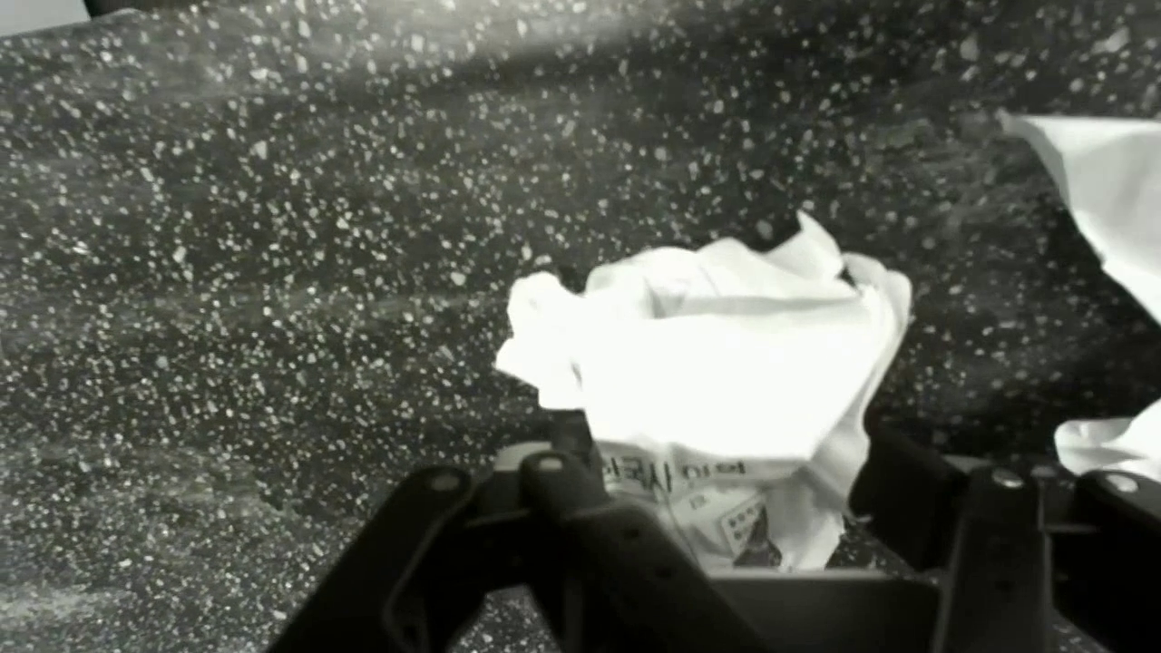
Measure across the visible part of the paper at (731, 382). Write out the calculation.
Real size ≈ 8.1 cm
Endpoints: (509, 315), (862, 422)
Apparent size = sqrt((862 - 509)^2 + (422 - 315)^2) = 369 px
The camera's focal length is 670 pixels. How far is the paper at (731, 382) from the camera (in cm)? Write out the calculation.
Distance from the camera = focal length * real size / apparent size = 670 * 8.1 / 369 = 14.7 cm
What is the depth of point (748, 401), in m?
0.135
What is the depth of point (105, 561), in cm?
25.4
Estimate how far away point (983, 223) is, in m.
0.135
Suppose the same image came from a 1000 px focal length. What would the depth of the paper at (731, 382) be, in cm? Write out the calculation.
Distance from the camera = focal length * real size / apparent size = 1000 * 8.1 / 369 = 22.0 cm
